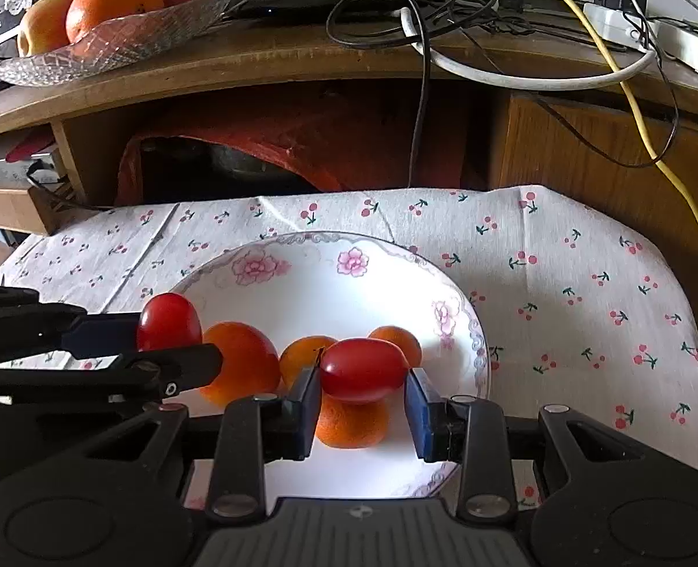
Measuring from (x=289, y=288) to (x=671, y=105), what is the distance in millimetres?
289

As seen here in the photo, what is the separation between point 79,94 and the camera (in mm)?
276

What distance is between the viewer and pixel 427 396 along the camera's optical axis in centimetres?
11.1

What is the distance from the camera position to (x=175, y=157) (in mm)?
401

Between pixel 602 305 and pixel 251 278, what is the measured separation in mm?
217

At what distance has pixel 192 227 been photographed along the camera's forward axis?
338 mm

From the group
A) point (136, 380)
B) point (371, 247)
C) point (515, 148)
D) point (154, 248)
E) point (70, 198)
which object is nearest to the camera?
point (136, 380)

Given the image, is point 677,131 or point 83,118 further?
point 83,118

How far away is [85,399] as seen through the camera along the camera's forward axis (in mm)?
103

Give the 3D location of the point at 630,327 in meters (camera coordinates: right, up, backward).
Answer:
(0.167, -0.027, -0.217)

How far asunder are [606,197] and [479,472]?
27.6cm

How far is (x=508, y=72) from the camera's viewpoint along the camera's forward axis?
0.232 m

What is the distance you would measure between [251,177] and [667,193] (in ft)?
1.218

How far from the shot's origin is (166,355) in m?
0.142

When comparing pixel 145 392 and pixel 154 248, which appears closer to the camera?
pixel 145 392

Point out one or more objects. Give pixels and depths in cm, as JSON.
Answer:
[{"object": "cherry tomato", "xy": [364, 369], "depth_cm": 14.2}]

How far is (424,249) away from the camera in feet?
0.928

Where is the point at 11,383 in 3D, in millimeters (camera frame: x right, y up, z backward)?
(-93, -28, -89)
